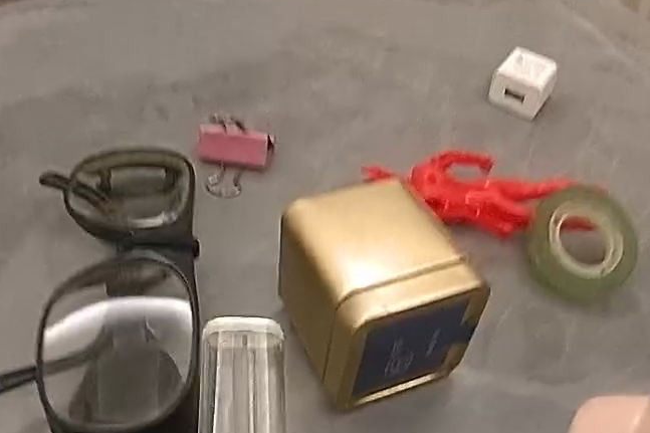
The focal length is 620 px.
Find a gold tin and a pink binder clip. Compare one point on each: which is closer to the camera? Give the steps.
Gold tin: at (375, 289), depth ≈ 16.4 cm
Pink binder clip: at (236, 149), depth ≈ 27.4 cm
Compare the depths: 16.4 < 27.4
Answer: gold tin
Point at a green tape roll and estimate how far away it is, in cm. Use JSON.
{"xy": [581, 249], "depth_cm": 23.9}
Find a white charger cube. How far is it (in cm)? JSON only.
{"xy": [522, 85], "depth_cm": 30.7}
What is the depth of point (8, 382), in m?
0.183
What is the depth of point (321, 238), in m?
0.177
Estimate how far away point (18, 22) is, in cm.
41.8
